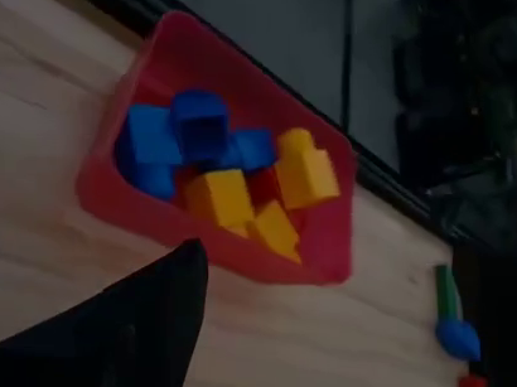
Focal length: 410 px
Prompt: open gripper how much for the yellow block at (305, 173)? Use a full sentence.
Response: In reality, the yellow block at (305, 173) is 4.2 centimeters wide.

Prompt: Tell me the distance from the viewpoint to the small blue block at (457, 337). Use a full sentence.
Response: Measured from the camera, the small blue block at (457, 337) is 48.7 centimeters away.

Prompt: how far between the yellow block at (305, 173) and the small blue block at (457, 337)
Reply in plain English.
Response: Straight-line distance, the yellow block at (305, 173) to the small blue block at (457, 337): 32.5 centimeters.

